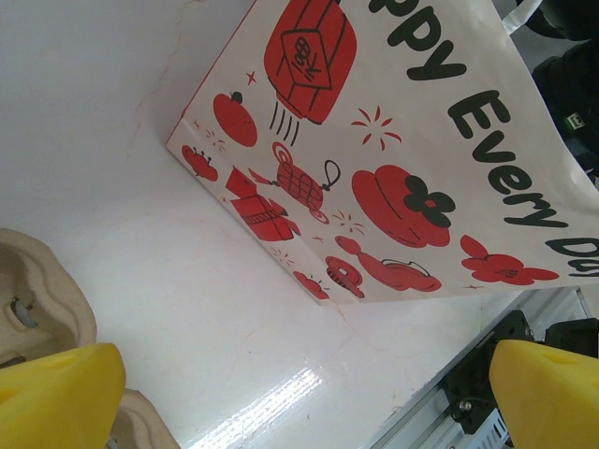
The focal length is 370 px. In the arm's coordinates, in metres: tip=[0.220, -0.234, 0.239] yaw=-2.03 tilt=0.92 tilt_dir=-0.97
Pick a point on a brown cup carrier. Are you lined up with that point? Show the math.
Brown cup carrier: pixel (47, 317)
Spot straight below the gripper: (146, 352)
Offset right in the image: about -0.065 m
Offset up in the image: about 0.020 m
Image right, in the arm's axes = (cos(yaw), sin(yaw)) = (cos(-2.03), sin(-2.03)) = (-0.443, -0.896)
Image up, in the arm's axes = (-sin(yaw), cos(yaw)) = (0.896, -0.443)
Move = offset right * image right + offset up * image up = -0.065 * (-0.443, -0.896) + 0.020 * (0.896, -0.443) = (0.047, 0.049) m
Goal = tip + move = (0.220, -0.234) + (0.047, 0.049) = (0.267, -0.185) m
Length of the move = sqrt(0.047^2 + 0.049^2) = 0.068 m
Lined up (within 0.02 m)? 0.068 >= 0.02, so no
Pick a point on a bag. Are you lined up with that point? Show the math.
Bag: pixel (377, 136)
Spot straight below the gripper: (146, 352)
Offset right in the image: about 0.054 m
Offset up in the image: about 0.094 m
Image right, in the arm's axes = (cos(yaw), sin(yaw)) = (cos(-2.03), sin(-2.03)) = (-0.443, -0.896)
Image up, in the arm's axes = (-sin(yaw), cos(yaw)) = (0.896, -0.443)
Move = offset right * image right + offset up * image up = 0.054 * (-0.443, -0.896) + 0.094 * (0.896, -0.443) = (0.060, -0.090) m
Goal = tip + move = (0.220, -0.234) + (0.060, -0.090) = (0.280, -0.324) m
Length of the move = sqrt(0.060^2 + (-0.090)^2) = 0.108 m
Lined up (within 0.02 m)? 0.108 >= 0.02, so no
